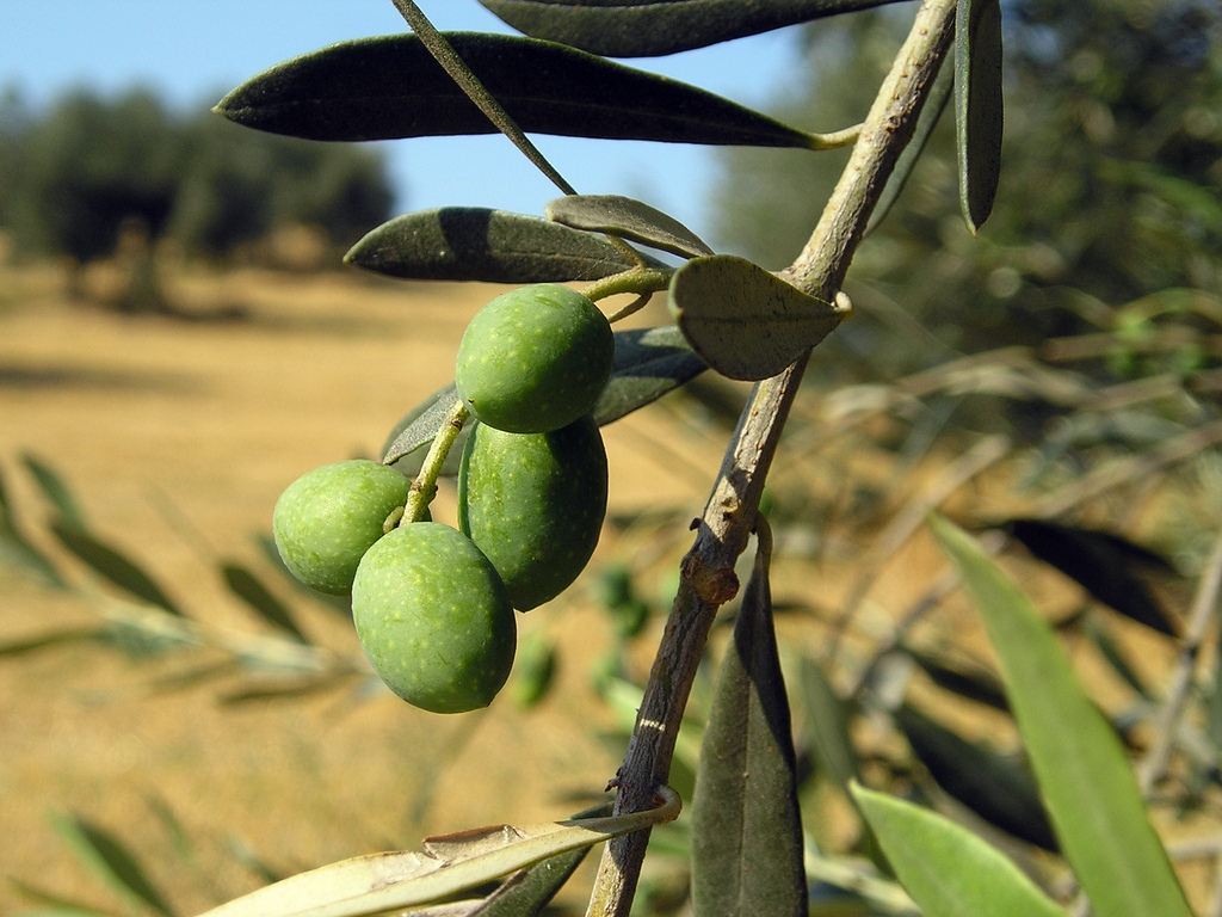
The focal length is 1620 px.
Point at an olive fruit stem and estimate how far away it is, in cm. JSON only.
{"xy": [434, 465], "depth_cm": 17.5}
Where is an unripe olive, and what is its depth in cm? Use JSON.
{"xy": [535, 505], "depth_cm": 17.7}
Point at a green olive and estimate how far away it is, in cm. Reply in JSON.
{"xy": [433, 617], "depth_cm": 16.9}
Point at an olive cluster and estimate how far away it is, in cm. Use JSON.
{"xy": [500, 508], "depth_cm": 17.8}
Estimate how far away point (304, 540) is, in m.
0.19
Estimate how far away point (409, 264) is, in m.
0.19
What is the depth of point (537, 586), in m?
0.18
